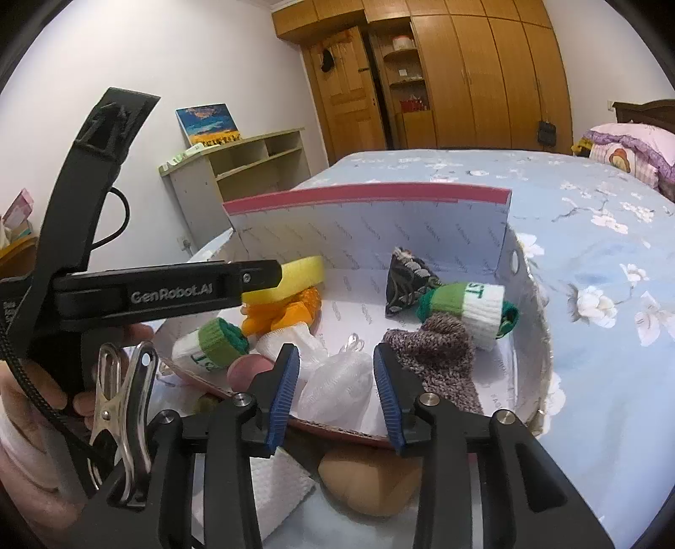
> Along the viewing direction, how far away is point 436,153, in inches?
Roughly 36 inches from the viewpoint.
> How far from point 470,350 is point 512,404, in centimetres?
Around 6 centimetres.
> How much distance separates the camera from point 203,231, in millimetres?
Its depth is about 1355 millimetres.
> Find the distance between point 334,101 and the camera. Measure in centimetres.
Looks like 268 centimetres.
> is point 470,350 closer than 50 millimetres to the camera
Nope.
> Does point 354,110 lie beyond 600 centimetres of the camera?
Nope.
